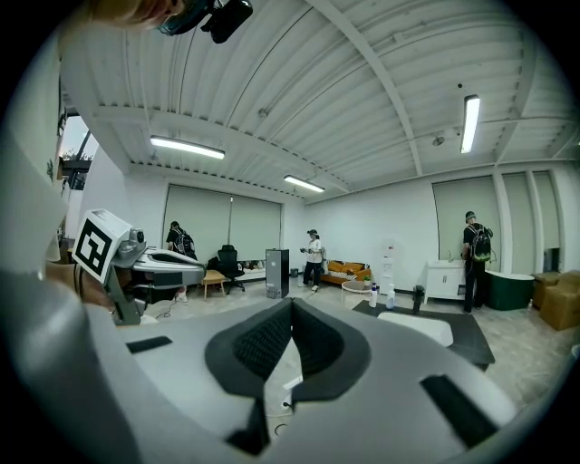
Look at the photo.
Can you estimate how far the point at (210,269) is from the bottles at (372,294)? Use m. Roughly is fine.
3.80 m
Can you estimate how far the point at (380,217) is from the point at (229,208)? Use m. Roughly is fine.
4.43 m
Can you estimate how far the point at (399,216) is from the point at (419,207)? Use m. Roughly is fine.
0.54 m
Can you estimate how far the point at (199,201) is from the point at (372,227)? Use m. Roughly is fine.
5.02 m
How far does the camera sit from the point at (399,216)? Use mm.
2980 mm
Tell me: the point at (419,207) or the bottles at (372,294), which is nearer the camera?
the bottles at (372,294)
